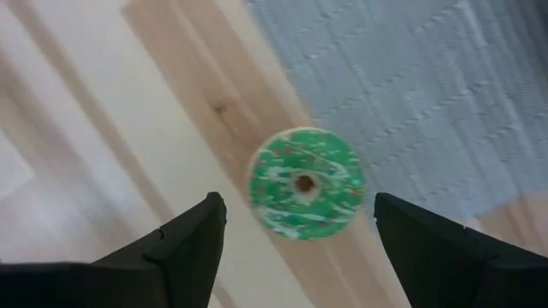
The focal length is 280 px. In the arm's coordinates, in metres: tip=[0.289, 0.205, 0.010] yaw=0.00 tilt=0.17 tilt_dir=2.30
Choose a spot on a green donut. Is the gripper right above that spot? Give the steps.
Green donut: pixel (306, 181)
Where the gripper would land: (302, 198)
Error right in the picture: about 0.001 m
Error up in the picture: about 0.006 m
Picture right, in the arm's axes = (cos(yaw), sin(yaw)) = (cos(0.00), sin(0.00)) = (1.000, 0.000)
Picture up, in the arm's axes = (-sin(yaw), cos(yaw)) = (0.000, 1.000)
Move = error right * picture right + error up * picture up = 0.001 * (1.000, 0.000) + 0.006 * (0.000, 1.000) = (0.001, 0.006) m
Goal = tip + move = (0.289, 0.205) + (0.001, 0.006) = (0.290, 0.211) m
Length of the move = sqrt(0.001^2 + 0.006^2) = 0.006 m
Lined up (within 0.02 m)? 0.006 < 0.02, so yes
